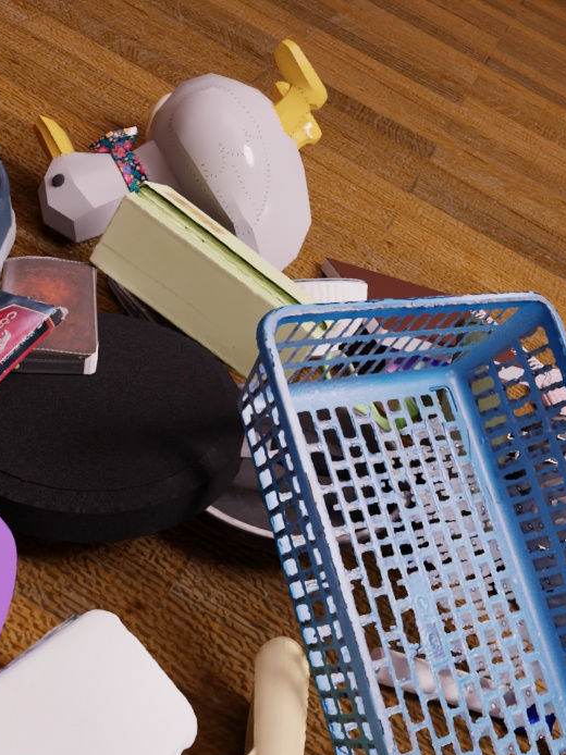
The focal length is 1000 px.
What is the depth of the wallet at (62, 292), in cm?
73.7
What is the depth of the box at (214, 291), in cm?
78.2
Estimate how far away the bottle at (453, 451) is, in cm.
79.4
